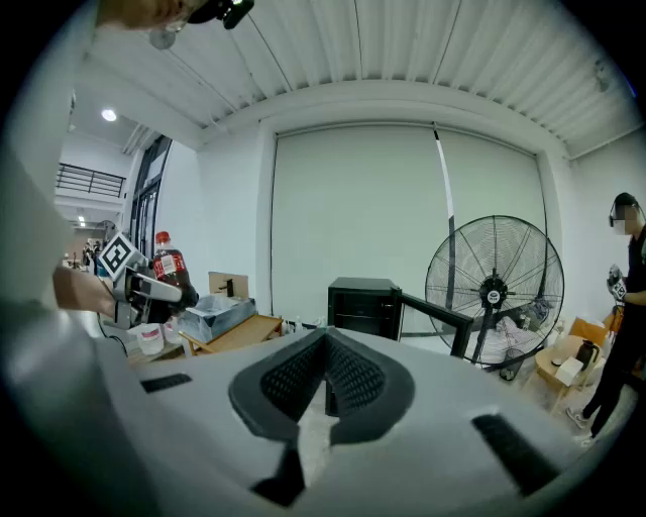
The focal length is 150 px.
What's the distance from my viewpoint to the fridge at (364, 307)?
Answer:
About 0.877 m.
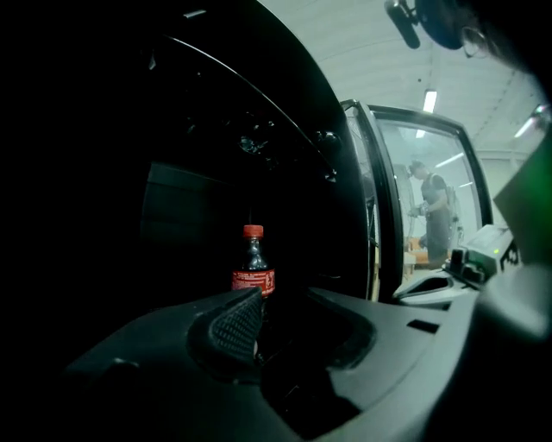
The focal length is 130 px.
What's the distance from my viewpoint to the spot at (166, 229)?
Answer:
About 0.238 m.
